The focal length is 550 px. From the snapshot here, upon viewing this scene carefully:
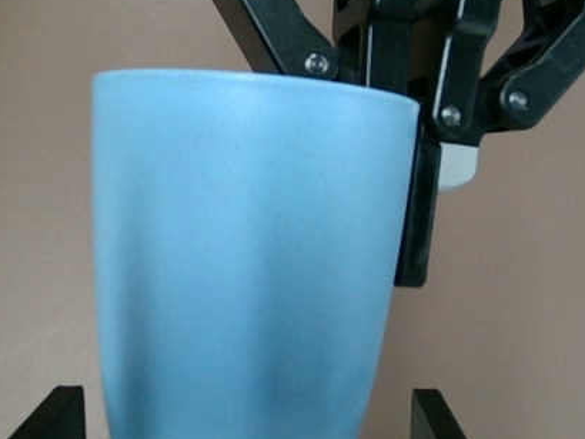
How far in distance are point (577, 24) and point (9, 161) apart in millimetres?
481

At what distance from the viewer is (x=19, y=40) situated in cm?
52.4

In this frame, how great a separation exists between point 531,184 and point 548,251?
2.86 inches

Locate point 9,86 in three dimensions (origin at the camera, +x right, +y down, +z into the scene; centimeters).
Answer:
(-26.9, -12.7, 51.4)

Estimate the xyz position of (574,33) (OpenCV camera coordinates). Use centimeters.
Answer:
(8.9, -5.9, 17.1)

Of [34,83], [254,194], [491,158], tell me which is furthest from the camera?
[491,158]

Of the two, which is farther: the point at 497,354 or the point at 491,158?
the point at 491,158

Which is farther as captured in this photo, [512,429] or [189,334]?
[512,429]

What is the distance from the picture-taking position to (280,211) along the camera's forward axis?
0.438 ft

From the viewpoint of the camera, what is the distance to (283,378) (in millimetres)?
143

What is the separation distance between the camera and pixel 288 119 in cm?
13.0

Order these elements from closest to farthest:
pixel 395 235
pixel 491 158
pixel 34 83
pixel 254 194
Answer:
pixel 254 194 < pixel 395 235 < pixel 34 83 < pixel 491 158

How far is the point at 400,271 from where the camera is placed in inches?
6.79

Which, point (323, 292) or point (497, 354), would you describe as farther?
point (497, 354)

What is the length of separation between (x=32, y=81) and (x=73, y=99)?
4.2cm

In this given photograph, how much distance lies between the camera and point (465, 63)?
0.164m

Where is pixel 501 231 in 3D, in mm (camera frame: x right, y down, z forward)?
(215, 12, 573)

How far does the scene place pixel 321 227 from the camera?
138 millimetres

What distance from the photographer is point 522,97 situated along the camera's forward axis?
6.71 inches

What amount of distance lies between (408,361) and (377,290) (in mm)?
402

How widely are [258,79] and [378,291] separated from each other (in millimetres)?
67

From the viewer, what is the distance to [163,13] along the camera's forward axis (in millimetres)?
557

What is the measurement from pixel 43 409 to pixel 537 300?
528 mm
